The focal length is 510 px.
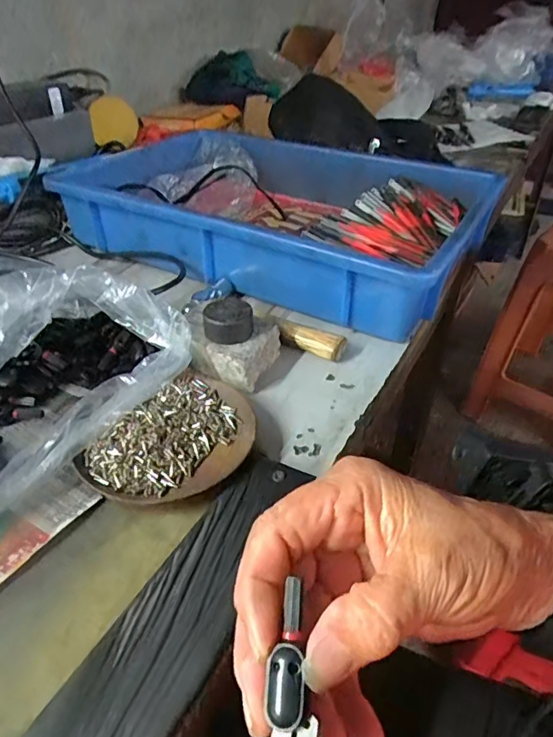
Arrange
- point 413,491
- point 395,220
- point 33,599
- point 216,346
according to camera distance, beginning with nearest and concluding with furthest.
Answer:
point 413,491, point 33,599, point 216,346, point 395,220

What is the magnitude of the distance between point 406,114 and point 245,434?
76.7 centimetres

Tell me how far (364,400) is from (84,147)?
57.6cm

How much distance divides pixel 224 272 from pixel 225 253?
0.93 inches

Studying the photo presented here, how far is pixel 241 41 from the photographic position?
104.0cm

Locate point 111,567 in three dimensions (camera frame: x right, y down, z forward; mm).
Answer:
(-87, 106, 273)

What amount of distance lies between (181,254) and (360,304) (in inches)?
7.62

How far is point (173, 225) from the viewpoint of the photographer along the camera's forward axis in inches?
19.51

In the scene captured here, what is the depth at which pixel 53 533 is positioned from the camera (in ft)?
0.938

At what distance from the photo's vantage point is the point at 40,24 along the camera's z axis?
2.239ft

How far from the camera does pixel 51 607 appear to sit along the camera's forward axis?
257mm

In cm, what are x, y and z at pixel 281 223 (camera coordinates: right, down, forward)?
(0.7, -18.3, 64.8)

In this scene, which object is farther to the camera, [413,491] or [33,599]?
[33,599]

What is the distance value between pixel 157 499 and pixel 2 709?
11.3 cm

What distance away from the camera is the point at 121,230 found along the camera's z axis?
53.8cm

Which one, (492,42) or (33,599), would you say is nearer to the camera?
(33,599)

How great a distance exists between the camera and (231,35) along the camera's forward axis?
3.399 ft

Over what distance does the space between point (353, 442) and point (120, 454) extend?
15.5 cm

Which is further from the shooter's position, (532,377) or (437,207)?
(532,377)

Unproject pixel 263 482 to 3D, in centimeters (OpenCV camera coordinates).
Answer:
(-0.8, 6.8, 30.8)

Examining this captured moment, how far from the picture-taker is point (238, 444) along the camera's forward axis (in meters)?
0.329

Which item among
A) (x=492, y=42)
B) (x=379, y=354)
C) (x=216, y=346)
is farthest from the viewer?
(x=492, y=42)

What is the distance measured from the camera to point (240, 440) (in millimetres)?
332
